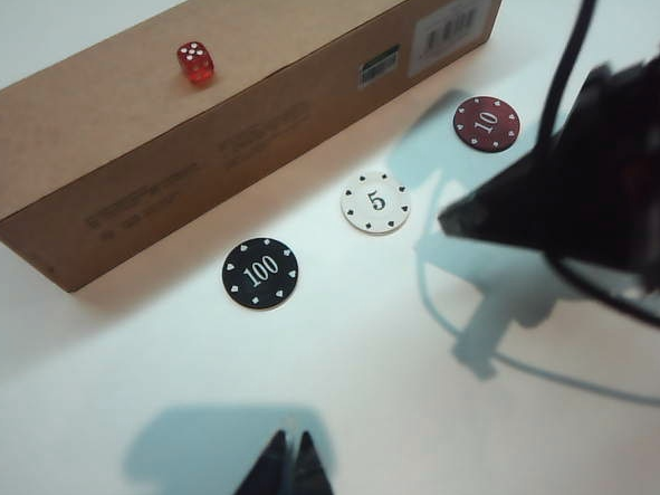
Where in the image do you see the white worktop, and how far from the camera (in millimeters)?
[397,403], 232 millimeters

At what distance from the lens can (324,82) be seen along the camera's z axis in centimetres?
25.5

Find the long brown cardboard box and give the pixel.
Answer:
(195, 125)

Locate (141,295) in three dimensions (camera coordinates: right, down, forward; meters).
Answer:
(-0.094, 0.024, 0.254)

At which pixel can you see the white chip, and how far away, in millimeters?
(374, 202), 276 millimeters

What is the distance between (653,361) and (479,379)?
8.5cm

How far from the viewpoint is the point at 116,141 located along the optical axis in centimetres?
21.2

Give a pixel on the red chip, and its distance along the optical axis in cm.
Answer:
[485, 123], 29.9 cm

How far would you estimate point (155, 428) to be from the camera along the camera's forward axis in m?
0.228

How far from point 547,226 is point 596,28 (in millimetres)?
218

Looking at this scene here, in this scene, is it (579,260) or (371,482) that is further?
(371,482)

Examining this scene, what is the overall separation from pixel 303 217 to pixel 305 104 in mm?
58

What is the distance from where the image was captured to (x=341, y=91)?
0.881 ft

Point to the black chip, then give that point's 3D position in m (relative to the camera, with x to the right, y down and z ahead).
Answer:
(261, 273), at (-0.035, 0.013, 0.257)

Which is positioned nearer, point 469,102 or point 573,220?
point 573,220

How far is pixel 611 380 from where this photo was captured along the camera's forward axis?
0.237 m

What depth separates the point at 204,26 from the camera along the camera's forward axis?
0.240 meters

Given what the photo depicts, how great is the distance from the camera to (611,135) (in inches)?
6.05

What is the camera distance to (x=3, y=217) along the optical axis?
19.7cm

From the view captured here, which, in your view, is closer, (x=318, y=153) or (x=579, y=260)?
(x=579, y=260)

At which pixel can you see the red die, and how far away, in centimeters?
[195,62], 21.8 centimeters

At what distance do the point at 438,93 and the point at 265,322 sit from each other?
0.175m

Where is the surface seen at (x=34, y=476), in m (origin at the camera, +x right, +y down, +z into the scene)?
(-0.127, 0.098, 0.220)
